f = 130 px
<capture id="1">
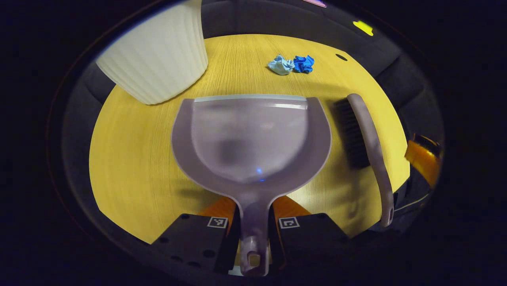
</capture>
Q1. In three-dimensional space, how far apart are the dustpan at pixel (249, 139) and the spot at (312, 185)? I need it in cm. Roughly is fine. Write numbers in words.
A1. Eleven centimetres

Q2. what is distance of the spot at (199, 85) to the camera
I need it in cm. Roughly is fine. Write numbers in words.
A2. Twenty centimetres

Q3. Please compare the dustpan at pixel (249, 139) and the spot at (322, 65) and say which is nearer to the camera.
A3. The dustpan at pixel (249, 139)

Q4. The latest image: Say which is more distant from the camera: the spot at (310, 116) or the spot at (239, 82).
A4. The spot at (239, 82)

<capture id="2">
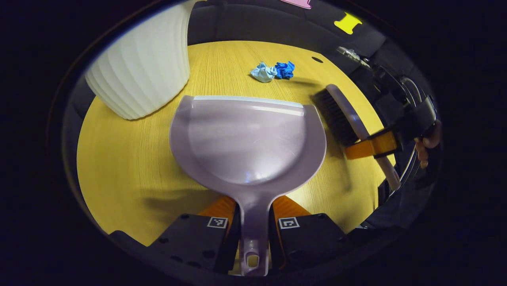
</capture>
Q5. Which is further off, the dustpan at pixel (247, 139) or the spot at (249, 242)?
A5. The dustpan at pixel (247, 139)

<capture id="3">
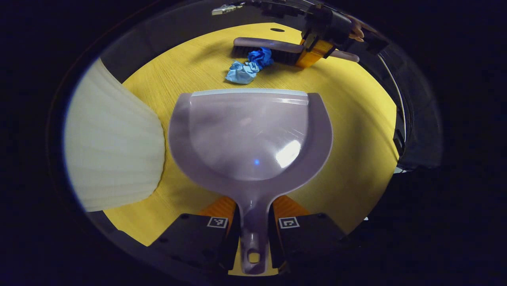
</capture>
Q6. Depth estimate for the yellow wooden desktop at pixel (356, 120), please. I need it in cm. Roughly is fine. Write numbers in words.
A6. Nineteen centimetres

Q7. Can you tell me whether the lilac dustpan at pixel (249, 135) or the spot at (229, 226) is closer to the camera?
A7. The spot at (229, 226)

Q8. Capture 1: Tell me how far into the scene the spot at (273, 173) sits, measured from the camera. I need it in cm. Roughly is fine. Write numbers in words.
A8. Fifteen centimetres

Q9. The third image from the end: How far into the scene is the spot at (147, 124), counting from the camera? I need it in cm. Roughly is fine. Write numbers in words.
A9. Eighteen centimetres

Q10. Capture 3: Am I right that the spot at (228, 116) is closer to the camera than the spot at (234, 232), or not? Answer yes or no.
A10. No

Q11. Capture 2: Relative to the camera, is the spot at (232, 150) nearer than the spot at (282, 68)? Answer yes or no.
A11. Yes

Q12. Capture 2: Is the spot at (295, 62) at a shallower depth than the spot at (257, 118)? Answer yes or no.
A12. No

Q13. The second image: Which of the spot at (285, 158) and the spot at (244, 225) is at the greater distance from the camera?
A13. The spot at (285, 158)

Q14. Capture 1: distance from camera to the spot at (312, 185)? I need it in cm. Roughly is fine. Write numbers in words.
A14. Sixteen centimetres

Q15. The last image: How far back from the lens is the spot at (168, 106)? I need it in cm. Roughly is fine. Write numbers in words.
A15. Nineteen centimetres

